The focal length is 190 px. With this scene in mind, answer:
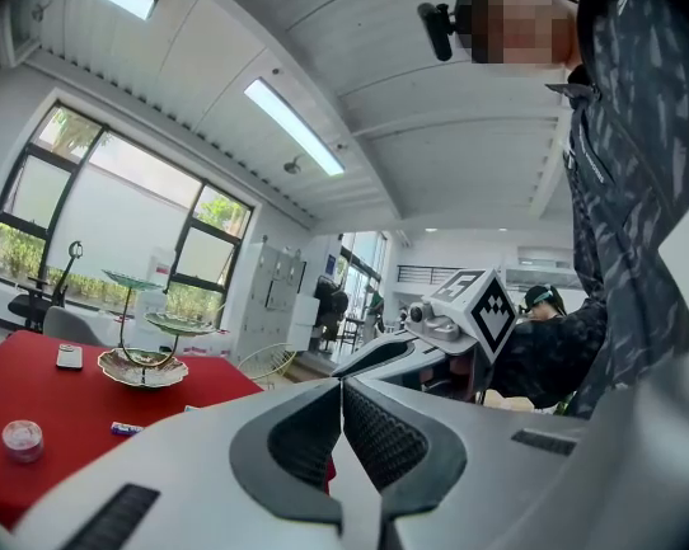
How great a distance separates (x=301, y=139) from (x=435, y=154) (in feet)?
4.703

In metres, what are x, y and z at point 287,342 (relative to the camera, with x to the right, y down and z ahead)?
(-0.982, 1.168, 3.145)

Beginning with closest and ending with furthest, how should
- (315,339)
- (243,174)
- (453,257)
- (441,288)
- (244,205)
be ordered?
1. (441,288)
2. (243,174)
3. (244,205)
4. (315,339)
5. (453,257)

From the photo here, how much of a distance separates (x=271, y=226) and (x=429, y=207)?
2.648 m

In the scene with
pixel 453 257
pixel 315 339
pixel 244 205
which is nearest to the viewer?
pixel 244 205

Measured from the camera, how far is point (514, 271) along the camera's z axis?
67.29 inches

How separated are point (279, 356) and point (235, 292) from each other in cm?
126.1

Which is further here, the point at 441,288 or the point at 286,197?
the point at 286,197

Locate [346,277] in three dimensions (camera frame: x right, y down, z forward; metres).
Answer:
(0.050, 0.067, 4.990)

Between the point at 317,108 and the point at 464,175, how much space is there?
1852 millimetres

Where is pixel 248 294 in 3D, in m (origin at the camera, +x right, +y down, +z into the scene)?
(-1.351, 0.262, 2.532)

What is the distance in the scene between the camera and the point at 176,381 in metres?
0.356

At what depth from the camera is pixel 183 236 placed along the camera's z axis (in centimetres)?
227.5

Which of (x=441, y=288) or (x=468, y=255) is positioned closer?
(x=441, y=288)

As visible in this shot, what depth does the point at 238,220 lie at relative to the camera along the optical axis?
9.965 ft

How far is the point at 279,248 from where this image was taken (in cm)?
341.4

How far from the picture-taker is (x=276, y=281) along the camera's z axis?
2.905 m

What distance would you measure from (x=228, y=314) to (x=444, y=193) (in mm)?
3683

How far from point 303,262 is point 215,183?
6.444ft

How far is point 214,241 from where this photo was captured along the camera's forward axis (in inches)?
106.62

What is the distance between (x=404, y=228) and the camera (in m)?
2.924

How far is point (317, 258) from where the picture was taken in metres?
4.283
